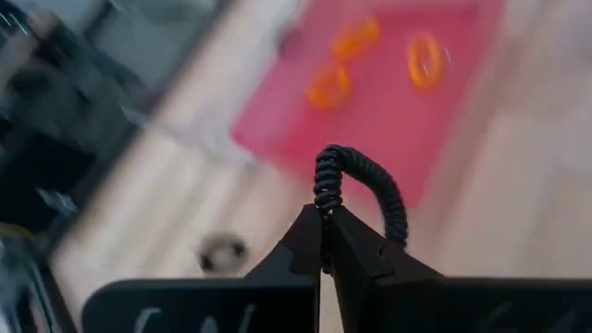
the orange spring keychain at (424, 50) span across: 35mm
